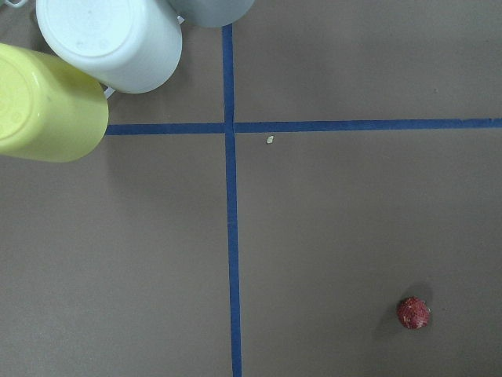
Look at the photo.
Would denying that the white cup at pixel (124, 42) is to the right of the red strawberry at pixel (413, 313) be a mistake? no
Suppose the red strawberry at pixel (413, 313) and the white cup at pixel (124, 42) swapped spots. In the image, which side of the white cup at pixel (124, 42) would the red strawberry at pixel (413, 313) then be on: left or right? left
